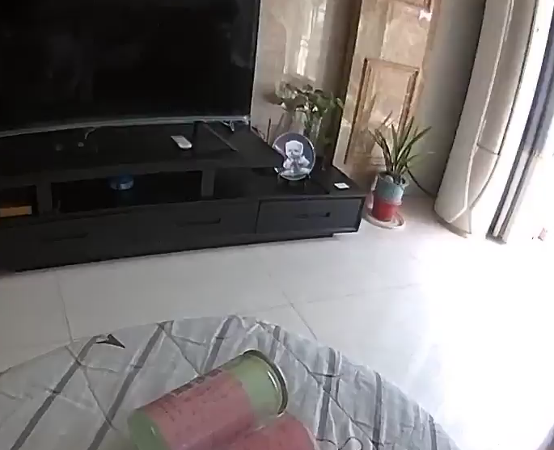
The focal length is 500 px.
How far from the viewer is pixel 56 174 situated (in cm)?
154.1

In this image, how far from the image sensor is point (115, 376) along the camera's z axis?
46.1 centimetres

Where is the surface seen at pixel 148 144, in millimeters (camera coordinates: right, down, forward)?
(-464, -310, 1811)

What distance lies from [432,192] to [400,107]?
2.295ft

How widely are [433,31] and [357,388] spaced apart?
2.292m

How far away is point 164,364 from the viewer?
492mm

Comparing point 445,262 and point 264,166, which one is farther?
point 445,262

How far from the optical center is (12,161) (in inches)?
60.27

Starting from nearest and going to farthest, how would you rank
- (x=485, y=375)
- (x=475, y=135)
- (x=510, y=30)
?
1. (x=485, y=375)
2. (x=510, y=30)
3. (x=475, y=135)

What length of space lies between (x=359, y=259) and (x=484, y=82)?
1204mm

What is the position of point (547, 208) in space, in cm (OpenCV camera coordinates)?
(174.0, -19.3, 284.9)

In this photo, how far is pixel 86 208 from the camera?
1.673 m

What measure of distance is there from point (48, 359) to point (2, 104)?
1398 millimetres

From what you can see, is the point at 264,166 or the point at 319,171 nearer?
the point at 264,166

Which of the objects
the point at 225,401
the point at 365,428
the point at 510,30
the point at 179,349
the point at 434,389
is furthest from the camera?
the point at 510,30

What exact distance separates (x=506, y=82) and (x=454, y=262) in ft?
3.196

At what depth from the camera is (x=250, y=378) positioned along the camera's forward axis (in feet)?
1.380

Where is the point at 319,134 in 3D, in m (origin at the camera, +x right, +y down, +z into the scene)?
(0.219, -0.437, 2.389)

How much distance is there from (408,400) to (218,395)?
0.816 ft

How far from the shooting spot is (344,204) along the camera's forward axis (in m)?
2.201

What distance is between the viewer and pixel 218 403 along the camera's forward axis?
15.37 inches

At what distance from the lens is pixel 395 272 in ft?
7.146

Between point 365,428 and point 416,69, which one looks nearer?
point 365,428
